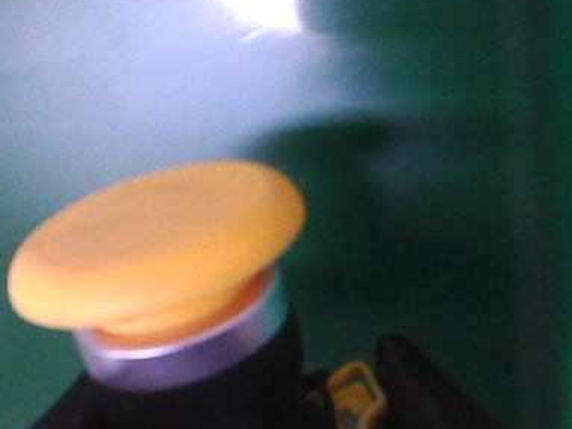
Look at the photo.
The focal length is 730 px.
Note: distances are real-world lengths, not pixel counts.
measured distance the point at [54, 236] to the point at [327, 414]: 4 cm
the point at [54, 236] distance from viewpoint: 10 cm
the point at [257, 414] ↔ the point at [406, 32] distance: 9 cm
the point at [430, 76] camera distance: 15 cm
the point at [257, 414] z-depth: 9 cm
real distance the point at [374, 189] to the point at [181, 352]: 8 cm
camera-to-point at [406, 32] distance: 15 cm
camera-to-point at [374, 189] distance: 16 cm
